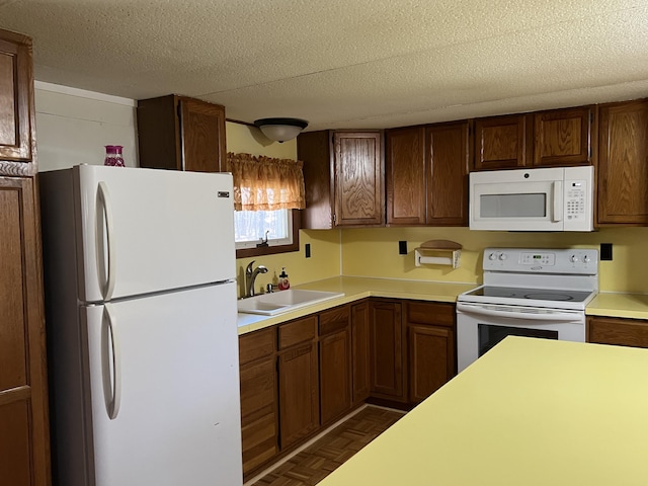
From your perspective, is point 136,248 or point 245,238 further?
point 245,238

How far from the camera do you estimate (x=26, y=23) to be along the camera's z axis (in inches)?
69.5

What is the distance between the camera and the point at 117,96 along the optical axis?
2.80m

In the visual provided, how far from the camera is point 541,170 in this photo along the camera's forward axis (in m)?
3.30

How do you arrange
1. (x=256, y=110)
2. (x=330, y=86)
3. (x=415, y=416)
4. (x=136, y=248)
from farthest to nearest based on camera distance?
1. (x=256, y=110)
2. (x=330, y=86)
3. (x=136, y=248)
4. (x=415, y=416)

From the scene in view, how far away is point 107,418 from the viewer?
6.40 feet

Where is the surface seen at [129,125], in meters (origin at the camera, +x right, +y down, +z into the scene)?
(-1.03, -0.63, 2.88)

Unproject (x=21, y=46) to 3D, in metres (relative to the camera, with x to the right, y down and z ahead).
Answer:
(-1.01, -0.66, 1.81)

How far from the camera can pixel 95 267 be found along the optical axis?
1915mm

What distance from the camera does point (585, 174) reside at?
10.4 feet

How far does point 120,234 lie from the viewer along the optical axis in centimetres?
196

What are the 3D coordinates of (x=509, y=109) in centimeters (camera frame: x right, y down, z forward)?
(113, -81, 330)

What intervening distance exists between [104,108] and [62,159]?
1.17 ft

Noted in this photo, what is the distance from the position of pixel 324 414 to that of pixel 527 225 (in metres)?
1.75

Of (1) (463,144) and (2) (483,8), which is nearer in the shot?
(2) (483,8)

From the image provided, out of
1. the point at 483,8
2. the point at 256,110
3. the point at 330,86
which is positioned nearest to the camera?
the point at 483,8

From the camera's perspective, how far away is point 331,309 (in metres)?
3.45

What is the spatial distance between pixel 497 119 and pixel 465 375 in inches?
86.9

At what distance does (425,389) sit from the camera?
143 inches

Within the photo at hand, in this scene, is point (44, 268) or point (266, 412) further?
point (266, 412)

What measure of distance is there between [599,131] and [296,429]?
98.2 inches

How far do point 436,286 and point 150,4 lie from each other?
2874 mm

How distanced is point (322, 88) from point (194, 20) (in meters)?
1.02
